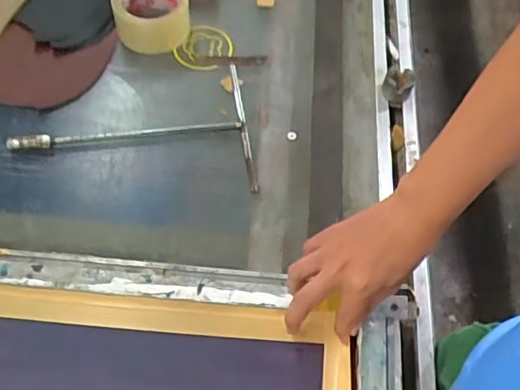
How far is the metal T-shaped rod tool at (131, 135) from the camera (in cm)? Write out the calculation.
Edge pixels: (5, 148), (237, 69)
Physical size parallel to the image plane ≈ 30.1 cm
Size in pixels = √((237 − 5)² + (148 − 69)²) = 245 px
Focal length ≈ 560 px
Distance from the camera = focal length × physical size / size in pixels = 560 × 30.1 / 245 = 68.8 cm
